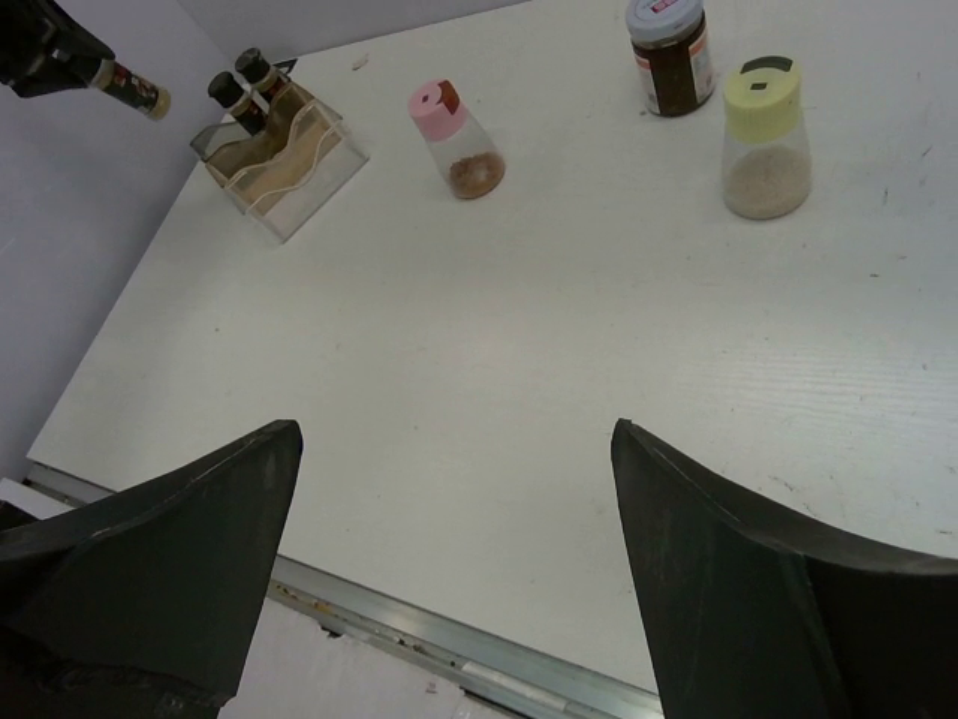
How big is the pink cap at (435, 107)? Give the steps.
Physical size ≈ 5.4 cm
Edge pixels: (422, 86), (452, 134)
Size in the image = √((452 - 422)² + (134 - 86)²) = 57 px
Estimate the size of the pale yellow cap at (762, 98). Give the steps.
Physical size ≈ 5.5 cm
Edge pixels: (761, 58), (764, 141)
Size in the image = √((764 - 761)² + (141 - 58)²) = 83 px
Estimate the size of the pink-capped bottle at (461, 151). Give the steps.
Physical size ≈ 11.5 cm
Edge pixels: (420, 89), (488, 191)
Size in the image = √((488 - 420)² + (191 - 89)²) = 123 px
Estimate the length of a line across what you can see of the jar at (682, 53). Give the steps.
Physical size ≈ 5.9 cm
Edge pixels: (636, 61), (708, 50)
Size in the image = √((708 - 636)² + (61 - 50)²) = 73 px
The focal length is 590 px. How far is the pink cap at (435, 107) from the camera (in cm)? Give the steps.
Distance from the camera = focal length × physical size / size in the image = 590 × 5.4 / 57 = 55.9 cm
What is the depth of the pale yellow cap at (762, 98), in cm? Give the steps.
Distance from the camera = focal length × physical size / size in the image = 590 × 5.5 / 83 = 39.1 cm
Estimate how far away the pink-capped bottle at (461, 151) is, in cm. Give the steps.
Distance from the camera = focal length × physical size / size in the image = 590 × 11.5 / 123 = 55.2 cm
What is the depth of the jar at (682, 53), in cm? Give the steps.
Distance from the camera = focal length × physical size / size in the image = 590 × 5.9 / 73 = 47.7 cm
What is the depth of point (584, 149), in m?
0.572
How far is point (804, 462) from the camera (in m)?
0.367
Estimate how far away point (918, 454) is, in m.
0.343
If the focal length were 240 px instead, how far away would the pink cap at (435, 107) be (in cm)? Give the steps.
Distance from the camera = focal length × physical size / size in the image = 240 × 5.4 / 57 = 22.7 cm
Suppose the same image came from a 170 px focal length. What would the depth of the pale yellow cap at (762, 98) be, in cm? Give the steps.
Distance from the camera = focal length × physical size / size in the image = 170 × 5.5 / 83 = 11.3 cm
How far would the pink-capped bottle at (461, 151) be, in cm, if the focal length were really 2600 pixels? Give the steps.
Distance from the camera = focal length × physical size / size in the image = 2600 × 11.5 / 123 = 243.1 cm
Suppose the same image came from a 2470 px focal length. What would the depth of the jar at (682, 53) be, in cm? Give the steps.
Distance from the camera = focal length × physical size / size in the image = 2470 × 5.9 / 73 = 199.6 cm
